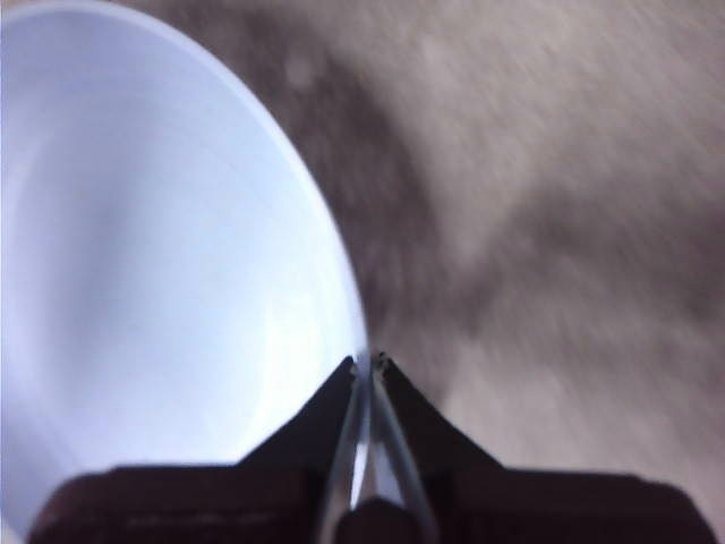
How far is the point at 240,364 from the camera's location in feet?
0.540

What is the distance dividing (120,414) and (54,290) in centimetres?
5.0

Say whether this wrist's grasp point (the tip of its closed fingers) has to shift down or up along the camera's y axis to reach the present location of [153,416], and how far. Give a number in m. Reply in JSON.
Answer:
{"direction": "down", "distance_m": 0.024}

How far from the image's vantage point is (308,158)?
156 millimetres

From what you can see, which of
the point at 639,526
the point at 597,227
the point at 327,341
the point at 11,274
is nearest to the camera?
the point at 639,526

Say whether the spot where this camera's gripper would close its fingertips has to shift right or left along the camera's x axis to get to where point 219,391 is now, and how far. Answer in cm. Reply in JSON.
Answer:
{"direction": "left", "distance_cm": 5.0}

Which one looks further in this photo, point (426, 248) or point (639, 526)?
point (426, 248)

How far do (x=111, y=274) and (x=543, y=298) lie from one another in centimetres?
14.1

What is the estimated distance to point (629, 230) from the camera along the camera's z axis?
0.412ft

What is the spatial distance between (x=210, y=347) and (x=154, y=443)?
0.041 meters

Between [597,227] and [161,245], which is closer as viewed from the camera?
[597,227]

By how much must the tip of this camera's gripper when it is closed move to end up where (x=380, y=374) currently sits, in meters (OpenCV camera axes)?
(0.002, -0.002, -0.017)

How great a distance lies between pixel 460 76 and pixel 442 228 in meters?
0.040

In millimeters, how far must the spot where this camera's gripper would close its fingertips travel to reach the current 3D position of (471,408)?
35

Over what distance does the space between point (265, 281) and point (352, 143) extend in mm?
50

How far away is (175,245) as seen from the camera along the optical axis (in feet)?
0.547

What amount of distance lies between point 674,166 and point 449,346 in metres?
0.073

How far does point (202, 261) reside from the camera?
164mm

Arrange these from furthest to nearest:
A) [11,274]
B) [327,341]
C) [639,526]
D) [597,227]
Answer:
[11,274], [327,341], [597,227], [639,526]

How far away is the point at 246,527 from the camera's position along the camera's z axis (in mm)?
54

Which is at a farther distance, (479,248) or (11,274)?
(11,274)

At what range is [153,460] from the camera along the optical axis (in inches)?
6.94

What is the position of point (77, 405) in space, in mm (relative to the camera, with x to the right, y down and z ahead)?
(-105, 48, 184)

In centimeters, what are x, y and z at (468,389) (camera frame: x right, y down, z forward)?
(2.8, 3.4, 14.7)

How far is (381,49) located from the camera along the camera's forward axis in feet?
0.468

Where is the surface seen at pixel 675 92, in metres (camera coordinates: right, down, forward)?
(0.070, -0.041, 0.118)

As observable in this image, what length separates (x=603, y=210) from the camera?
0.127m
